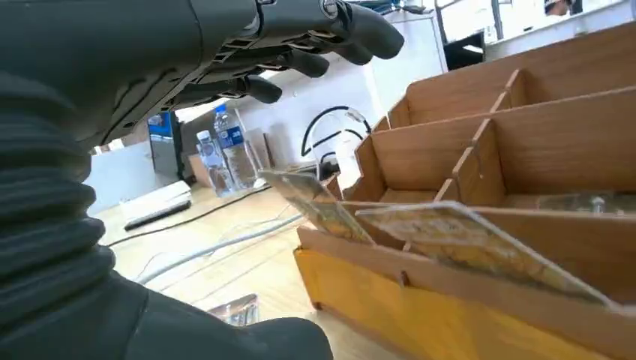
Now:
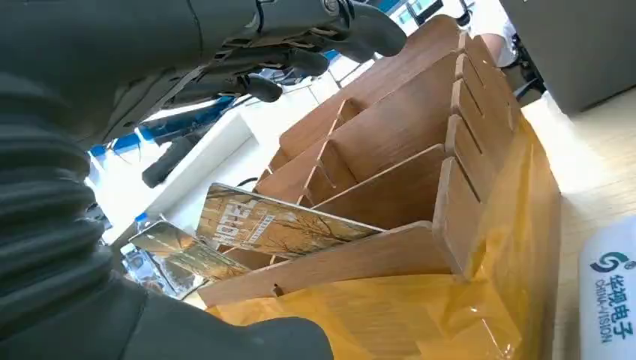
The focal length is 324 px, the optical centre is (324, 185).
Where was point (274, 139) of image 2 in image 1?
[382, 73]
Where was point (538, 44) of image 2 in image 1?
out of view
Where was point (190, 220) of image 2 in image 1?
[260, 122]
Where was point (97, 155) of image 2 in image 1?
hidden
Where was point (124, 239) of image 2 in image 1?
[198, 123]
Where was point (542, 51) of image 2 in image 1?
out of view
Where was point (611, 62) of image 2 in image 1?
out of view
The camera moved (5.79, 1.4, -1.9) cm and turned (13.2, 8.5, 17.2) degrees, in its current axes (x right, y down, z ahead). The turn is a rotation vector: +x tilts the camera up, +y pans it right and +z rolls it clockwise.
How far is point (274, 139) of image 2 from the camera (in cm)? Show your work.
Match in image 1: (382, 73)
Lens distortion: small
With the camera's turn undone = (382, 73) rotated by (-13.2, -8.5, -17.2) degrees = (309, 147)
Shift in x = 309 - 274 = 35 px
Pixels from centre = 309 - 324 = -15 px
Depth = (focal length * move right - pixels from centre * move ahead) / shift = (324 * 5.79 - (-15) * (-1.9)) / 35 = (1875.96 - 28.5) / 35 = 1847.46 / 35 = 52.8 cm
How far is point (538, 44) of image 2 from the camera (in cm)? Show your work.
Match in image 1: out of view, so can't triangulate
Depth ≈ 29.3 cm
